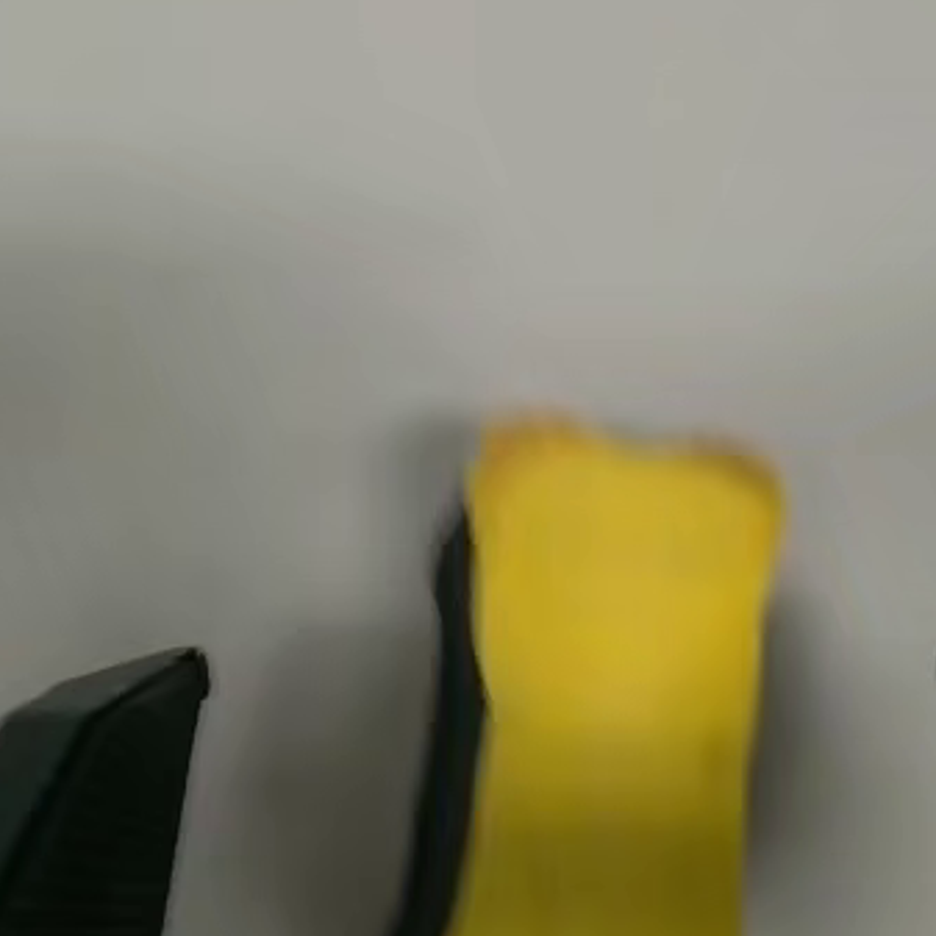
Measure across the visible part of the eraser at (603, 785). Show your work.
Real size ~ 3.7 cm
Edge pixels: (426, 772), (747, 796)
Size in the image = sqrt((747 - 426)**2 + (796 - 772)**2) = 322 px
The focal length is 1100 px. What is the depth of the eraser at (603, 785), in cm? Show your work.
Distance = focal length * real size / size in the image = 1100 * 3.7 / 322 = 12.6 cm
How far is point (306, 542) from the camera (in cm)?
13.8
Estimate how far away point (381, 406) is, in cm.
14.6
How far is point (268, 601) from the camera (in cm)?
13.4
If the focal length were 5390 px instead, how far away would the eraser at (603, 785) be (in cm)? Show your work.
Distance = focal length * real size / size in the image = 5390 * 3.7 / 322 = 61.9 cm
